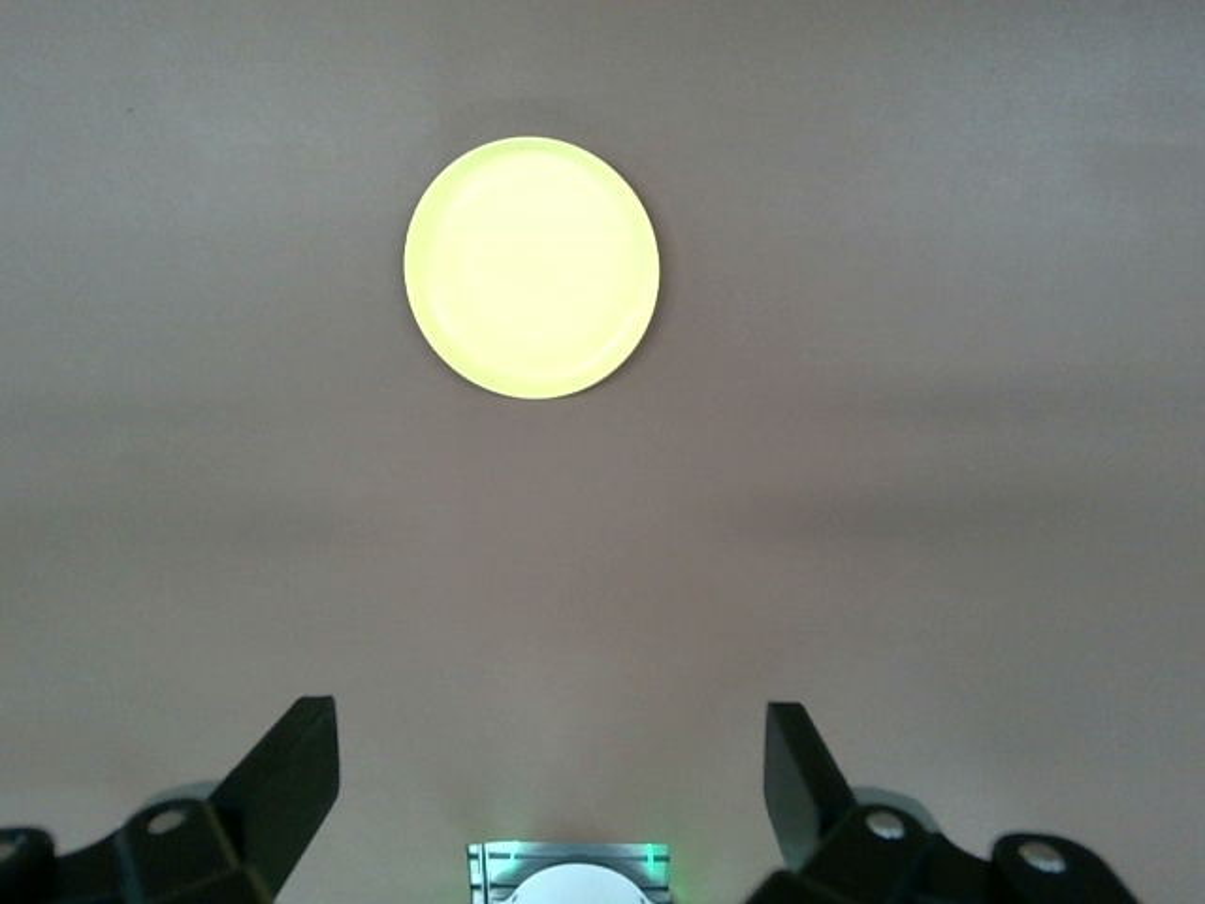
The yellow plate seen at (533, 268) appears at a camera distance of 54.0 cm.
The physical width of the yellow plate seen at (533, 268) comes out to 18.4 cm.
